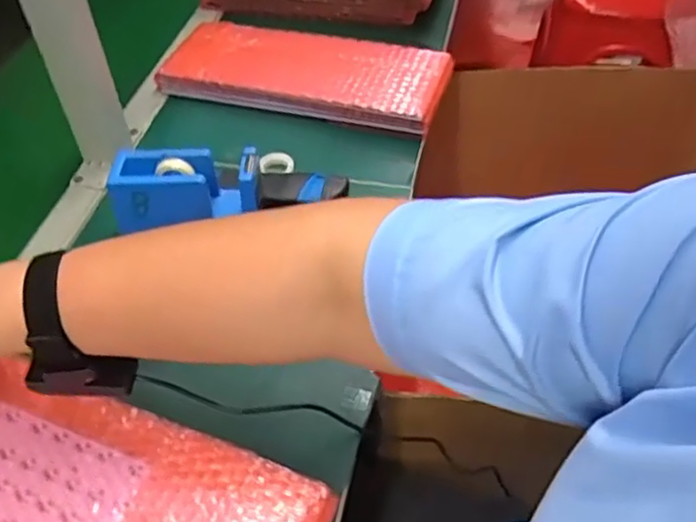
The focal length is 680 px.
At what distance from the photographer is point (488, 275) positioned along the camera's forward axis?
29.7 centimetres

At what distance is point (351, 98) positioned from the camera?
702 mm

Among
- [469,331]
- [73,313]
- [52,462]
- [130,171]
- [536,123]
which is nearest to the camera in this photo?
[469,331]

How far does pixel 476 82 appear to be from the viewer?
3.568 feet

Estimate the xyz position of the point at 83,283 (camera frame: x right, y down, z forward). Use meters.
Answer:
(-0.152, 0.013, 0.374)

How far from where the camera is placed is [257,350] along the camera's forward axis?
395mm

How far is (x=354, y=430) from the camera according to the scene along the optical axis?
0.482 meters

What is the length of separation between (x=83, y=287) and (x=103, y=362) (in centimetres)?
6.9

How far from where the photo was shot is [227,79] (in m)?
0.732

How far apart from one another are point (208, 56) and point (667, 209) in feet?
1.925

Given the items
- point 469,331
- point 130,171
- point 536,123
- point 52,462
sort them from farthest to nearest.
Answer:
1. point 536,123
2. point 130,171
3. point 52,462
4. point 469,331

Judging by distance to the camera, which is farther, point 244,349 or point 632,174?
point 632,174

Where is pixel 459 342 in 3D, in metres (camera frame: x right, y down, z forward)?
(0.050, 0.037, 0.319)

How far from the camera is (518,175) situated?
1162 millimetres

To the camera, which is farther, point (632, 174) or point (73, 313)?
point (632, 174)

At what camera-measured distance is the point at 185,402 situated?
0.462 meters

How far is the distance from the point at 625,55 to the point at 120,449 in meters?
1.424

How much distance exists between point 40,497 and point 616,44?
145.3 centimetres

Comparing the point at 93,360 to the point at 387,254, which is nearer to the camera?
the point at 387,254

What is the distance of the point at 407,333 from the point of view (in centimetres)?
33.3

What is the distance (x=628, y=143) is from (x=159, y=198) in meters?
0.805

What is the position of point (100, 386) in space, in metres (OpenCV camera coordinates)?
(-0.162, 0.082, 0.430)

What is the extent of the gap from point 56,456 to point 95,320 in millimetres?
126
